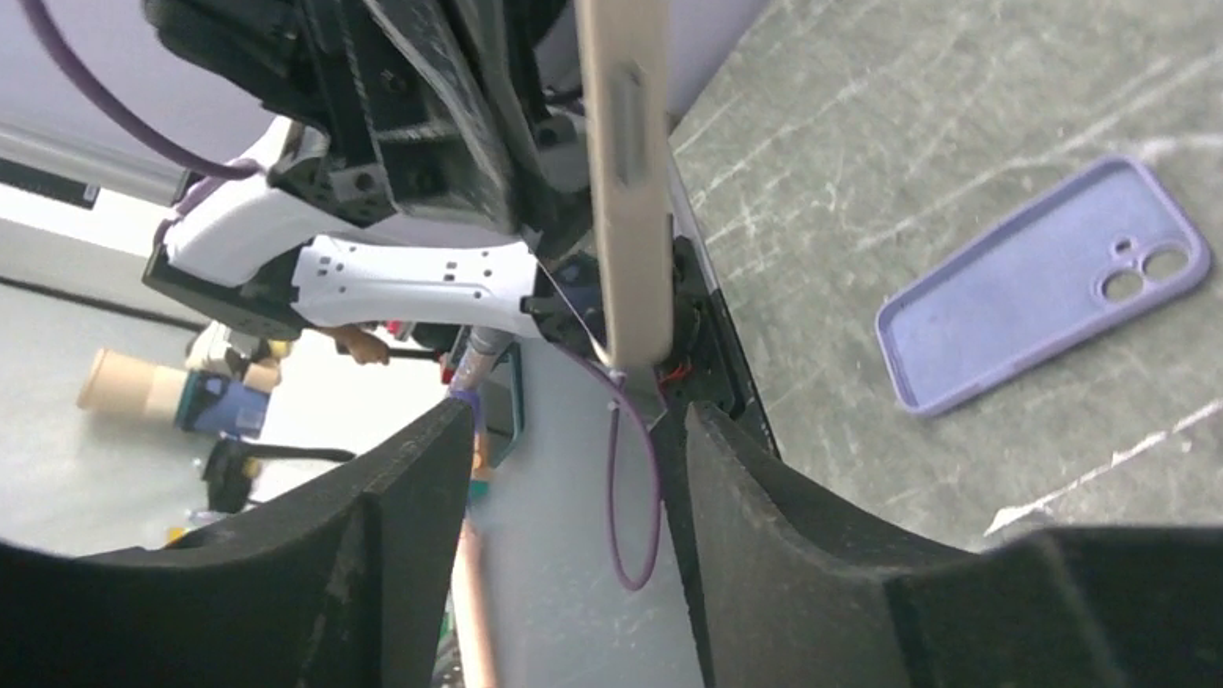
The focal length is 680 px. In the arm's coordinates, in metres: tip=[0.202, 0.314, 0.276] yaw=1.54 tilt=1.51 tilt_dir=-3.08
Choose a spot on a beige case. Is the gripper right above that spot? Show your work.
Beige case: at (621, 189)
Spot straight below the gripper: (1156, 574)
Error right in the picture ~ 0.053 m (measured in the arm's xy plane; from this camera angle, the point appears left of the landing spot)
Error up in the picture ~ 0.011 m
Picture right, in the arm's axes = (cos(yaw), sin(yaw)) = (cos(1.54), sin(1.54)) = (0.031, 1.000)
Picture up, in the arm's axes = (-sin(yaw), cos(yaw)) = (-1.000, 0.031)
Move = error right * picture right + error up * picture up = 0.053 * (0.031, 1.000) + 0.011 * (-1.000, 0.031) = (-0.009, 0.053) m
Goal = tip + move = (0.202, 0.314) + (-0.009, 0.053) = (0.193, 0.367) m
Distance to move = sqrt((-0.009)**2 + 0.053**2) = 0.054 m
Lined up (within 0.02 m)? 0.054 >= 0.02, so no
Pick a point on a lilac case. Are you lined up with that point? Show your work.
Lilac case: at (1028, 291)
Spot straight below the gripper: (1156, 574)
Error right in the picture ~ 0.000 m
Error up in the picture ~ 0.137 m
Picture right, in the arm's axes = (cos(yaw), sin(yaw)) = (cos(1.54), sin(1.54)) = (0.031, 1.000)
Picture up, in the arm's axes = (-sin(yaw), cos(yaw)) = (-1.000, 0.031)
Move = error right * picture right + error up * picture up = 0.000 * (0.031, 1.000) + 0.137 * (-1.000, 0.031) = (-0.137, 0.004) m
Goal = tip + move = (0.202, 0.314) + (-0.137, 0.004) = (0.065, 0.318) m
Distance to move = sqrt((-0.137)**2 + 0.004**2) = 0.137 m
Lined up (within 0.02 m)? 0.137 >= 0.02, so no
